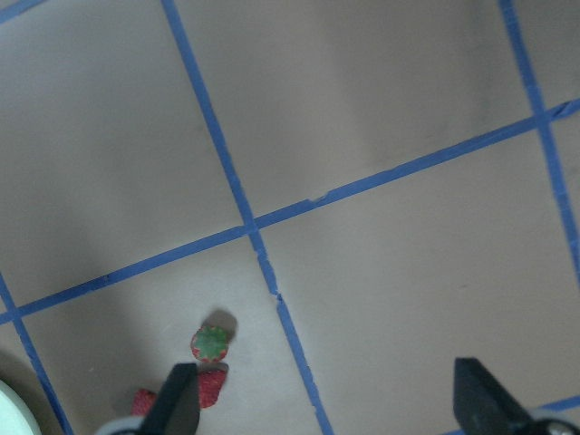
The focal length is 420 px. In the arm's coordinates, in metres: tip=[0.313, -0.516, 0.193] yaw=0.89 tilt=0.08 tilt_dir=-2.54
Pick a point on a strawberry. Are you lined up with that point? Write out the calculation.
Strawberry: pixel (210, 381)
Spot straight below the gripper: (327, 268)
Offset right in the picture ~ -0.100 m
Offset up in the picture ~ -0.095 m
Picture right, in the arm's axes = (cos(yaw), sin(yaw)) = (cos(0.89), sin(0.89)) = (0.629, 0.777)
Picture up, in the arm's axes = (-sin(yaw), cos(yaw)) = (-0.777, 0.629)
Move = offset right * picture right + offset up * picture up = -0.100 * (0.629, 0.777) + (-0.095) * (-0.777, 0.629) = (0.011, -0.137) m
Goal = tip + move = (0.313, -0.516) + (0.011, -0.137) = (0.324, -0.653) m
Distance to move = sqrt(0.011**2 + (-0.137)**2) = 0.137 m
Lined up (within 0.02 m)? 0.137 >= 0.02, so no
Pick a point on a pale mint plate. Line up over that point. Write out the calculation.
Pale mint plate: pixel (16, 419)
Spot straight below the gripper: (327, 268)
Offset right in the picture ~ -0.289 m
Offset up in the picture ~ -0.142 m
Picture right, in the arm's axes = (cos(yaw), sin(yaw)) = (cos(0.89), sin(0.89)) = (0.629, 0.777)
Picture up, in the arm's axes = (-sin(yaw), cos(yaw)) = (-0.777, 0.629)
Move = offset right * picture right + offset up * picture up = -0.289 * (0.629, 0.777) + (-0.142) * (-0.777, 0.629) = (-0.071, -0.314) m
Goal = tip + move = (0.313, -0.516) + (-0.071, -0.314) = (0.242, -0.830) m
Distance to move = sqrt((-0.071)**2 + (-0.314)**2) = 0.322 m
Lined up to begin with (within 0.02 m)? 0.322 >= 0.02, so no
